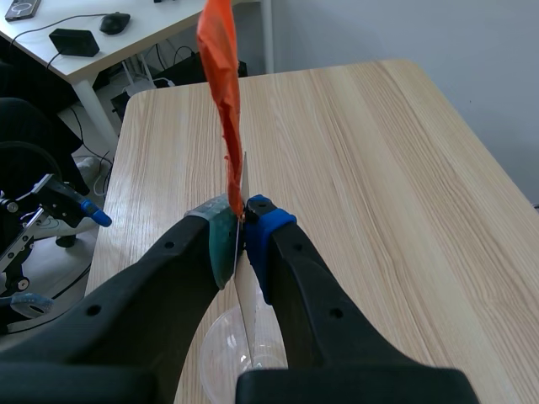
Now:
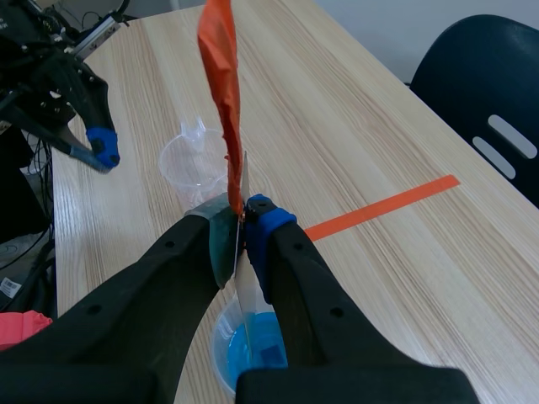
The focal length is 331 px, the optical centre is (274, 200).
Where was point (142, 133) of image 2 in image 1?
hidden
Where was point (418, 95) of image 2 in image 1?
out of view
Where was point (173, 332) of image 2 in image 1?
on the gripper
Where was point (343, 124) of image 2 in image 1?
[458, 288]
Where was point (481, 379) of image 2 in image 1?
out of view
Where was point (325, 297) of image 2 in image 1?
on the gripper
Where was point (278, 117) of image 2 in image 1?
[369, 254]
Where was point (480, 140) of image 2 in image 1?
out of view
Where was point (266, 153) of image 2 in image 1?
hidden
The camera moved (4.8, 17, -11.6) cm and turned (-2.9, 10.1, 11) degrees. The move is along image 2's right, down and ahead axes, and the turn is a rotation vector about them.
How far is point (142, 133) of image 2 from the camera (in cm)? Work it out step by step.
Match in image 1: hidden, so can't triangulate
Estimated depth ≈ 54.2 cm
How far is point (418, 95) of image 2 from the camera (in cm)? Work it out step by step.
Match in image 1: out of view, so can't triangulate
Estimated depth ≈ 70.6 cm
